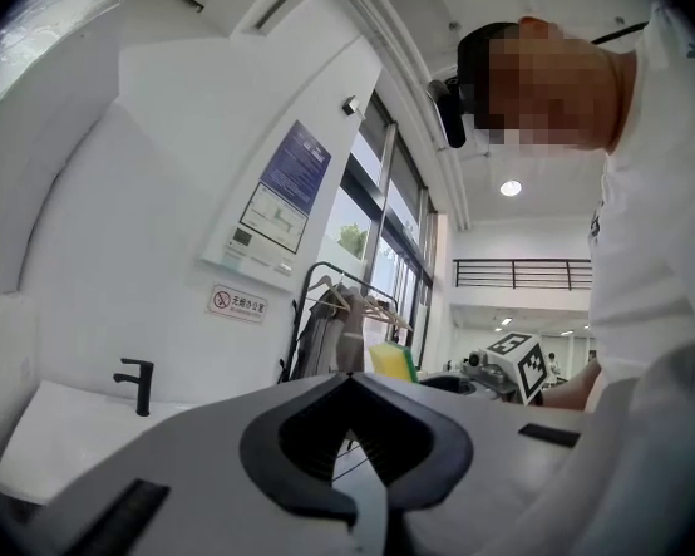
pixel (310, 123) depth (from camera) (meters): 0.932
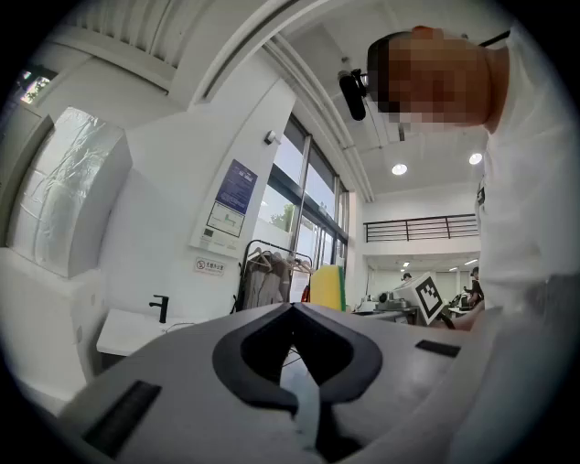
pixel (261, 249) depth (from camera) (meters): 1.337
